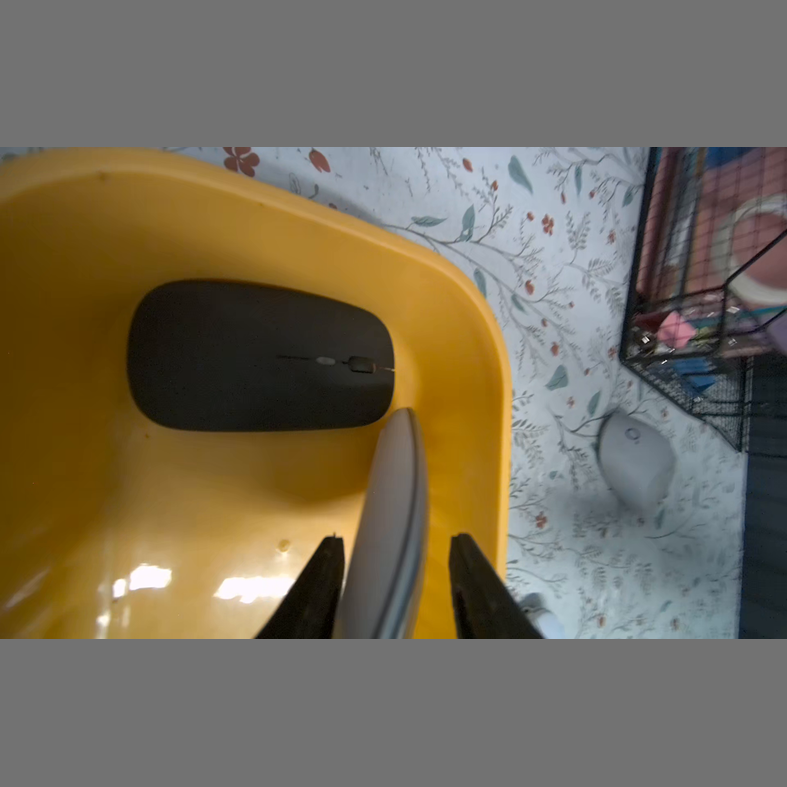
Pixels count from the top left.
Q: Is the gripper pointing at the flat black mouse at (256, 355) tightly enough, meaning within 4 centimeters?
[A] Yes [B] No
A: B
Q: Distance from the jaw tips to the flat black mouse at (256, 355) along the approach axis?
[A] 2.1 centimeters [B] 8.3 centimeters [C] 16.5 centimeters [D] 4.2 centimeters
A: D
